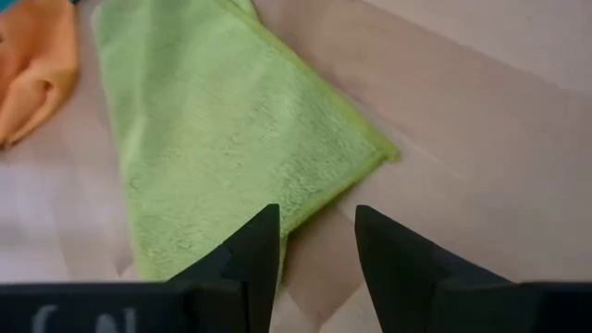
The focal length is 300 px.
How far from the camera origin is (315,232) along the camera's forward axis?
143 mm

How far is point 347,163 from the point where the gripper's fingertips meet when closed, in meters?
0.04

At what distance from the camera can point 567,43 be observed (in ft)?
0.37

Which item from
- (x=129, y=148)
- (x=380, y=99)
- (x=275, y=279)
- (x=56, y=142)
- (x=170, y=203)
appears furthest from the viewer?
(x=56, y=142)

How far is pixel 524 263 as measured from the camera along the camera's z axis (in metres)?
0.10

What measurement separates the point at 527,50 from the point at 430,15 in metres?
0.04

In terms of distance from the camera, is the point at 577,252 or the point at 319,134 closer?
the point at 577,252

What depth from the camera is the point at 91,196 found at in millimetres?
251

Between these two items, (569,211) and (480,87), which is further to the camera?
(480,87)

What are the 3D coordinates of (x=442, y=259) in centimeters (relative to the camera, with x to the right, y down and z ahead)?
(3.3, 2.1, 6.7)

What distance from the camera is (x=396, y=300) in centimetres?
7.7

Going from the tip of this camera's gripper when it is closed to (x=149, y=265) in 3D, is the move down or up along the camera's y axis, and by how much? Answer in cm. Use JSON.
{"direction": "down", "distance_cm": 4.6}

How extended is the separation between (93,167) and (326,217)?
224 millimetres

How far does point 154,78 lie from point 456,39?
21.3 centimetres

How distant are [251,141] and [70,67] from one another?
0.27 m

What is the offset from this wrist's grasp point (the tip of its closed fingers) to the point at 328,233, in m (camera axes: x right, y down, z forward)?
(0.005, 0.013, 0.031)

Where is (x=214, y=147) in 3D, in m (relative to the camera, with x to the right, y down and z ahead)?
(-0.052, -0.012, 0.192)

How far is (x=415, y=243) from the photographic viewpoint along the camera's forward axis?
0.247 feet

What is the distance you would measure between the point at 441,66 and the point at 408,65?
0.048 ft

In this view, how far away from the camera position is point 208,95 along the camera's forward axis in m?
0.21

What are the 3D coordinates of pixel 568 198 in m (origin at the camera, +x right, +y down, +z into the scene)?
(0.093, 0.011, 0.102)

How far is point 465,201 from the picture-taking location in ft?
0.38

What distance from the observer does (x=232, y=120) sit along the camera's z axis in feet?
0.62

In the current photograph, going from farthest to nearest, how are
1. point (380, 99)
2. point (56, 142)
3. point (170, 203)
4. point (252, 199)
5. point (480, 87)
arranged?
1. point (56, 142)
2. point (170, 203)
3. point (252, 199)
4. point (380, 99)
5. point (480, 87)

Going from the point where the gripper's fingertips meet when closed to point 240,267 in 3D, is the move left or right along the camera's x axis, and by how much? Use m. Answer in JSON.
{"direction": "left", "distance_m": 0.022}

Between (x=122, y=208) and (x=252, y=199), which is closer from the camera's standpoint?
(x=252, y=199)

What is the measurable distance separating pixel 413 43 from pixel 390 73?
1.7cm
